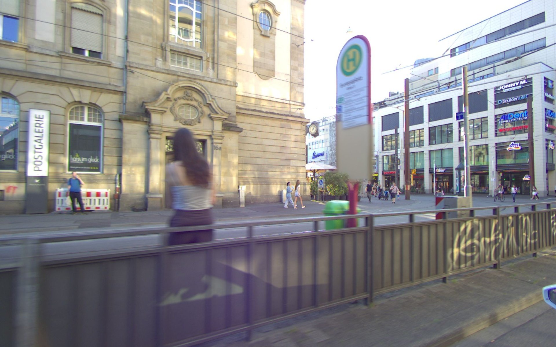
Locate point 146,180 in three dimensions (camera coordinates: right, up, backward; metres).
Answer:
(-7.22, -0.28, -15.40)

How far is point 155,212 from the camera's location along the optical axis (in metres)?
13.3

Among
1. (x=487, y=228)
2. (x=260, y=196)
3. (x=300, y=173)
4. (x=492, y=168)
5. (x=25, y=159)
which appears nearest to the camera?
(x=487, y=228)

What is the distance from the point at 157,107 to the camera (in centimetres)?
1506

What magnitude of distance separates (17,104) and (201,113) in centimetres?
837

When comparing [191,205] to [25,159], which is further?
[25,159]

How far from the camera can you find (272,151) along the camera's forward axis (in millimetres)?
21163

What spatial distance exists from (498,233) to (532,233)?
1.48 metres

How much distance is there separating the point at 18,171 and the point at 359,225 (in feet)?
50.7

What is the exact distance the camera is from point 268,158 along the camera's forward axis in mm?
21016

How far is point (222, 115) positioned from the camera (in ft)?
55.3

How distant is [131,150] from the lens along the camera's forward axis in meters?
15.1

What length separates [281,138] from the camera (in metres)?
21.7

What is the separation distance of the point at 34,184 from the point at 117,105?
5.26m

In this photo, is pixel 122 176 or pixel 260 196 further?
pixel 260 196

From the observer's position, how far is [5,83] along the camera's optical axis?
43.0ft

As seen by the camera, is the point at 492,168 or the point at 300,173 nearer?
the point at 300,173

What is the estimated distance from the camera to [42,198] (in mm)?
13188

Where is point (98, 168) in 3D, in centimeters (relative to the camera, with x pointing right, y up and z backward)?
(-973, 38, -1528)

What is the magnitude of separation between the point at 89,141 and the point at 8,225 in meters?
7.37

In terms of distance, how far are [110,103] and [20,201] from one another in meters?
6.01

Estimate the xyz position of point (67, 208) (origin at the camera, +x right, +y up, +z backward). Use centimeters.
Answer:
(-1023, -153, -1371)

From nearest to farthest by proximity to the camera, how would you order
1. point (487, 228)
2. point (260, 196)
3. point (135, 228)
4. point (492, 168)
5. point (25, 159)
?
point (487, 228) → point (135, 228) → point (25, 159) → point (260, 196) → point (492, 168)
